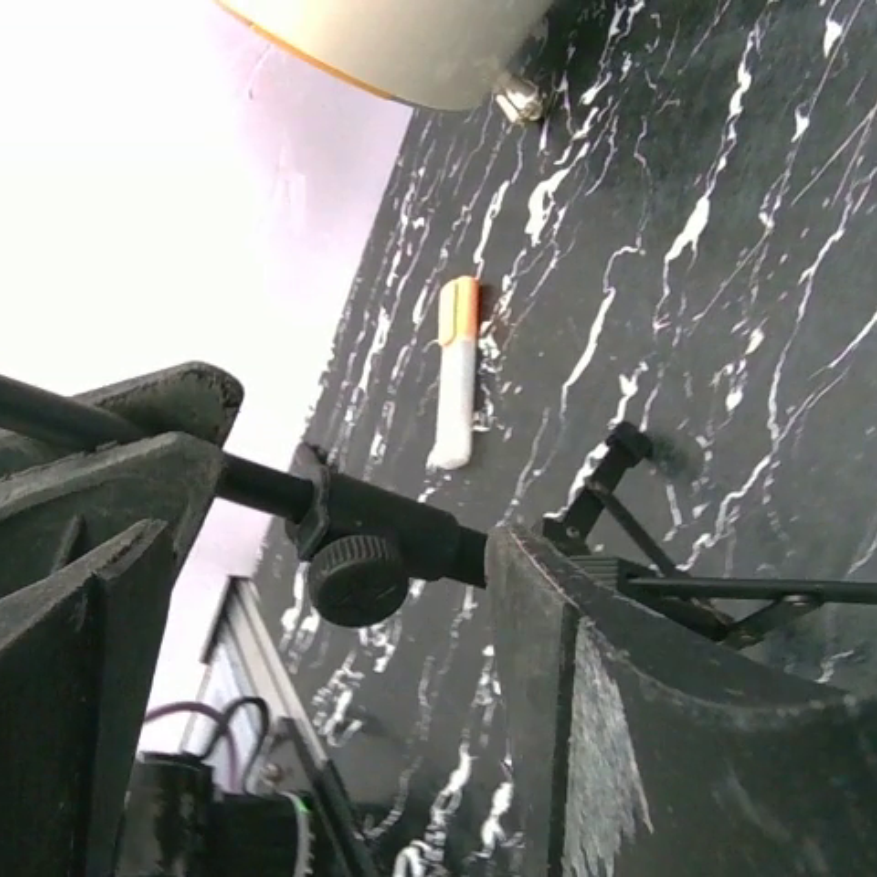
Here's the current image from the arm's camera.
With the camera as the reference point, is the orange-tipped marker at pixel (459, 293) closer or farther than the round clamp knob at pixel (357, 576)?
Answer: farther
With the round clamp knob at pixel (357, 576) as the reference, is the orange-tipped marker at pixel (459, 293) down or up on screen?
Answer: up
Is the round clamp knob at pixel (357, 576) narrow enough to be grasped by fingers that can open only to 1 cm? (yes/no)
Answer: no
